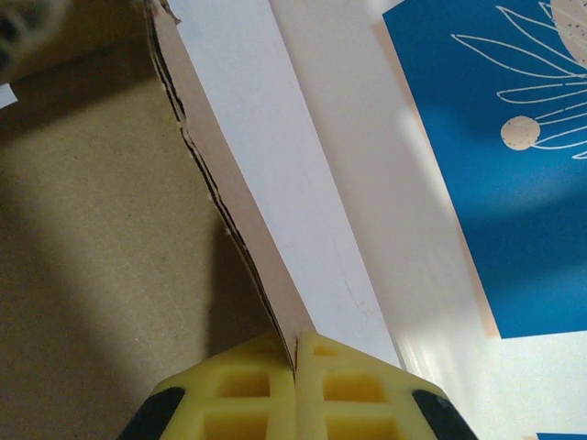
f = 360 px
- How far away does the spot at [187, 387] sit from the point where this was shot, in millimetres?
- Roughly 64mm.
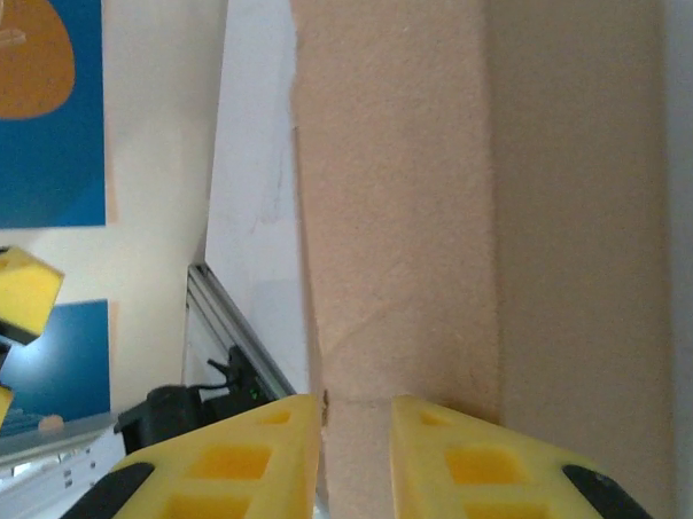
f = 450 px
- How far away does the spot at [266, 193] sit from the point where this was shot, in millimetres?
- Roughly 496mm.
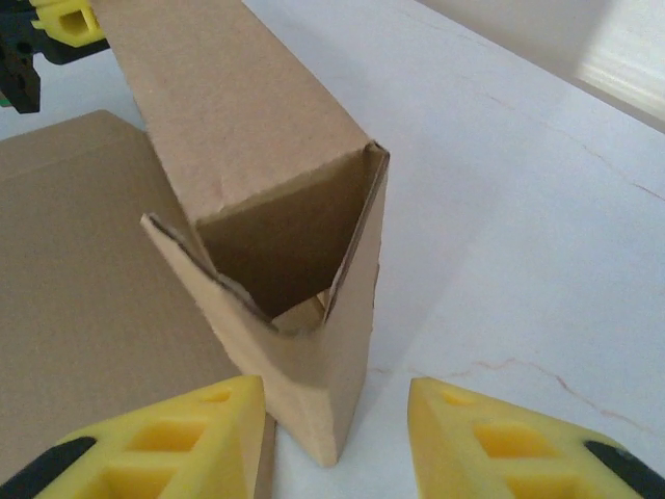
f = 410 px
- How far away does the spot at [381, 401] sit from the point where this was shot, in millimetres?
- Roughly 218mm.
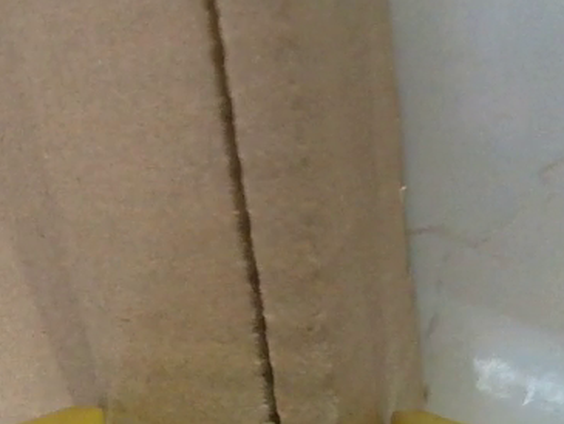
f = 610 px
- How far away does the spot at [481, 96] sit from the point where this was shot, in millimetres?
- Roughly 106mm.
